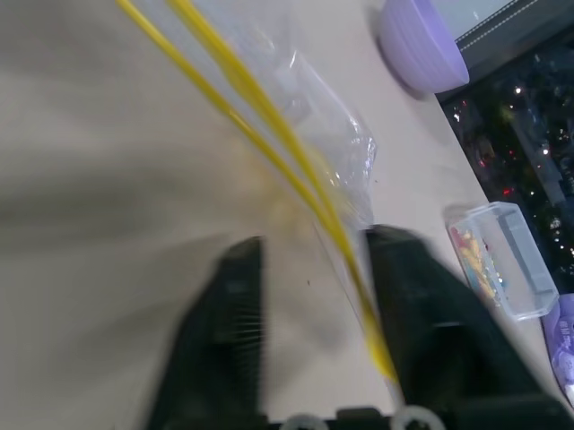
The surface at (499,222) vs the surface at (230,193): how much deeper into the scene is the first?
20.4 cm
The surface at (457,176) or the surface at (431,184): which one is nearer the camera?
the surface at (431,184)
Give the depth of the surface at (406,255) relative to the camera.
7.7 cm
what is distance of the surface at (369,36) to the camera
37.6 cm
